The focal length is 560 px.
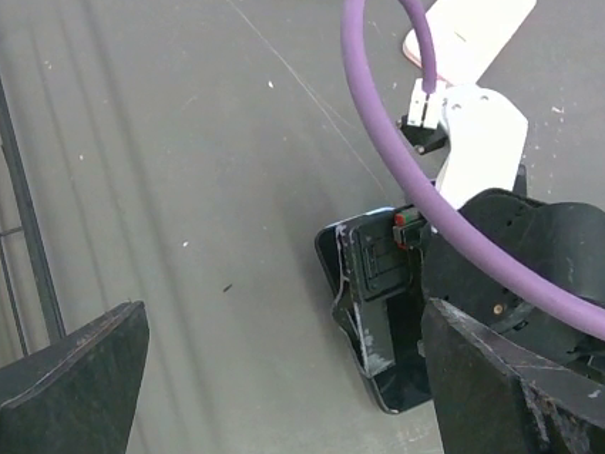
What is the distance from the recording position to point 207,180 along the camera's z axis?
0.44 m

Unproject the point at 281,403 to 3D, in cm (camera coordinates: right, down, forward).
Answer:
(-1.6, 12.9, 40.1)

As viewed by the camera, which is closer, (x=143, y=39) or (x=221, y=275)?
(x=221, y=275)

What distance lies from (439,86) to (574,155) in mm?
281

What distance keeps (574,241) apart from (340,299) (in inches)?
8.34

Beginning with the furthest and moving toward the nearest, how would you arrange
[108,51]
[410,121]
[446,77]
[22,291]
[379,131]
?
1. [446,77]
2. [108,51]
3. [22,291]
4. [410,121]
5. [379,131]

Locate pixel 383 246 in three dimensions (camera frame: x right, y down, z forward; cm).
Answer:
(4.6, 1.2, 32.1)

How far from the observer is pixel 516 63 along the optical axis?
1.787 feet

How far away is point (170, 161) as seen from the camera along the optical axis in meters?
0.44

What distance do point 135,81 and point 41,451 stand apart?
1.363 feet

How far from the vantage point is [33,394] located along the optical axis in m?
0.08

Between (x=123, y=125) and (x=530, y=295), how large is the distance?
361mm

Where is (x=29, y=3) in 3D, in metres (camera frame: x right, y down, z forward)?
(-0.229, -0.187, 0.459)

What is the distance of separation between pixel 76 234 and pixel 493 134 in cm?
29.6

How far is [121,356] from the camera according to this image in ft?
0.41

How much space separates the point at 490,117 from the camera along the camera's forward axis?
12.04 inches

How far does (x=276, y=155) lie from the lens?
1.516ft

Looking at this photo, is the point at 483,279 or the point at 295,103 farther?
the point at 295,103

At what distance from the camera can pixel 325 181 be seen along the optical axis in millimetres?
464

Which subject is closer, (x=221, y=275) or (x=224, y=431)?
(x=224, y=431)

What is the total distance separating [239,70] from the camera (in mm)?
480

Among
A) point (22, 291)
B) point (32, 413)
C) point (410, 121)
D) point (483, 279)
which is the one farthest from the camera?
point (22, 291)

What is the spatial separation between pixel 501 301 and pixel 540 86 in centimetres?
40.9
